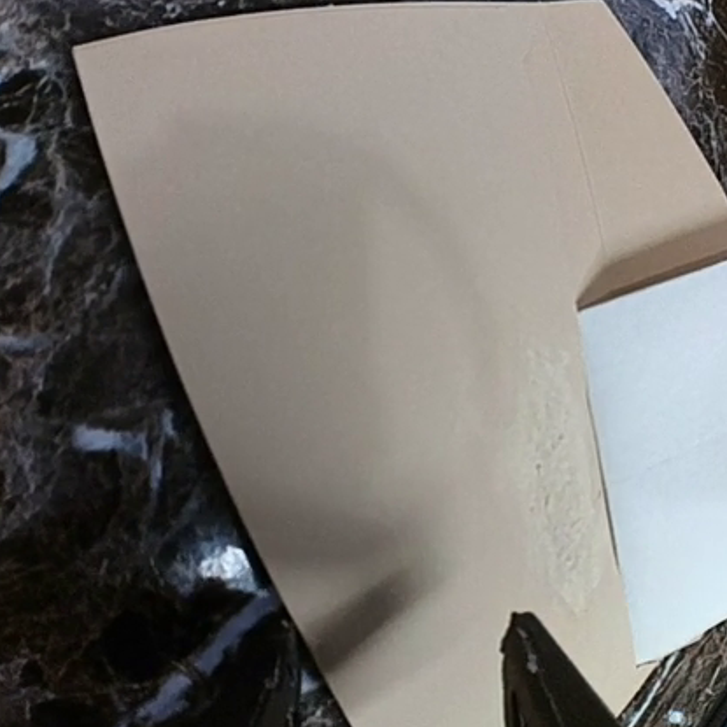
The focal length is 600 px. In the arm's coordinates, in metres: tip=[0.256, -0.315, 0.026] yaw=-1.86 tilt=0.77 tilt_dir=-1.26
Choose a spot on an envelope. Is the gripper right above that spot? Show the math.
Envelope: at (379, 200)
Spot straight below the gripper: (361, 618)
Gap right in the image ~ 0.006 m
Gap up in the image ~ 0.076 m
Image right, in the arm's axes = (cos(yaw), sin(yaw)) = (cos(-1.86), sin(-1.86)) = (-0.285, -0.958)
Image up, in the arm's axes = (-sin(yaw), cos(yaw)) = (0.958, -0.285)
Move = gap right * image right + gap up * image up = 0.006 * (-0.285, -0.958) + 0.076 * (0.958, -0.285) = (0.071, -0.027) m
Goal = tip + move = (0.256, -0.315) + (0.071, -0.027) = (0.327, -0.342) m
Length of the move = sqrt(0.071**2 + (-0.027)**2) = 0.076 m
Lined up (within 0.02 m)? 0.076 >= 0.02, so no
